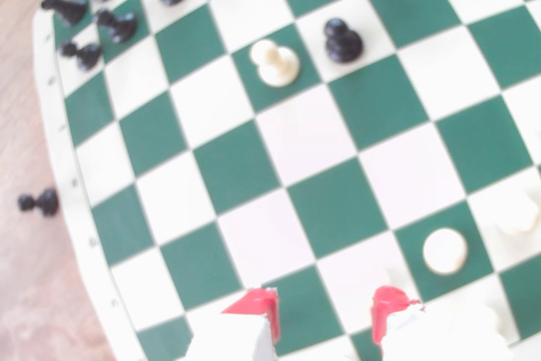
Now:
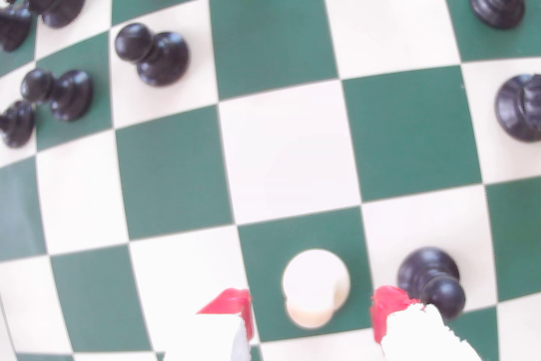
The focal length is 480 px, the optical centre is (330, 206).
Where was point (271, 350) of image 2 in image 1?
[261, 117]
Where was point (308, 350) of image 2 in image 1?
[284, 110]
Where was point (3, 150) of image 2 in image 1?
[79, 74]
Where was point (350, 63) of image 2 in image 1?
out of view
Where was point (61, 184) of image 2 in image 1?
[123, 76]
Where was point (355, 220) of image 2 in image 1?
[293, 28]
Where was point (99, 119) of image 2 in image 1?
[142, 33]
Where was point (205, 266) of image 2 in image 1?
[215, 81]
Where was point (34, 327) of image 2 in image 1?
[106, 178]
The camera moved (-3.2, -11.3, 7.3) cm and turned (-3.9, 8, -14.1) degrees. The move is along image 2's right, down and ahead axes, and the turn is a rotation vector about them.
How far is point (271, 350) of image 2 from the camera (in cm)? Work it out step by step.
Same point in image 1: (261, 117)
Lens distortion: too large to triangulate
Depth by eye ≈ 14.1 cm
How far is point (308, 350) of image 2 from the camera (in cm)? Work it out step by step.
Same point in image 1: (284, 110)
Lens distortion: too large to triangulate
Depth by eye ≈ 14.1 cm
